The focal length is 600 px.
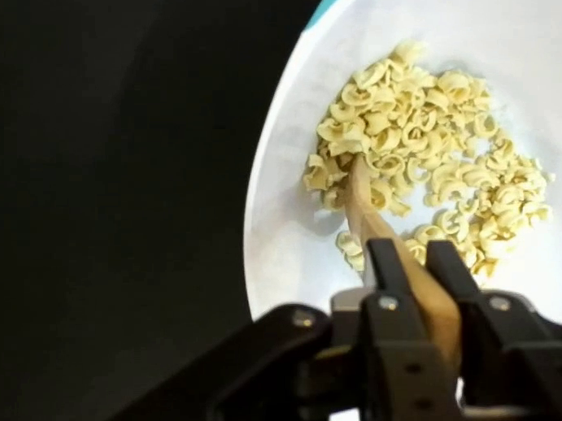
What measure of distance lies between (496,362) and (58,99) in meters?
0.353

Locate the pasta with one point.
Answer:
(389, 113)

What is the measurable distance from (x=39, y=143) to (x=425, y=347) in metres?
0.354

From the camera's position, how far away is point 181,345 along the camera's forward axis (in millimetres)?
441

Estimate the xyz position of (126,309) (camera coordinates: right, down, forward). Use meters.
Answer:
(-0.110, 0.071, 0.430)

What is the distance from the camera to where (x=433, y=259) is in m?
0.156

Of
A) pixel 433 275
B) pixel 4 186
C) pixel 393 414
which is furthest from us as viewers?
pixel 4 186

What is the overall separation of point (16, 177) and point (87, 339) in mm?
123

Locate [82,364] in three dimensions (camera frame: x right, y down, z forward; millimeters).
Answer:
(-143, 112, 435)

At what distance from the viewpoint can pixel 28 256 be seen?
0.413 metres

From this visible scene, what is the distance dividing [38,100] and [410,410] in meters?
0.366

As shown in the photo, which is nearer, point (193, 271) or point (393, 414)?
point (393, 414)

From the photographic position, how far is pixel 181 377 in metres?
0.103

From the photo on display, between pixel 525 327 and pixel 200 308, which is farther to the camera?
pixel 200 308

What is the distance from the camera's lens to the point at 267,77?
0.404 m

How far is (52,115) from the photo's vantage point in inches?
15.56

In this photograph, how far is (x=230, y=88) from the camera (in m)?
0.403

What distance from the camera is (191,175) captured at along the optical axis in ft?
1.357
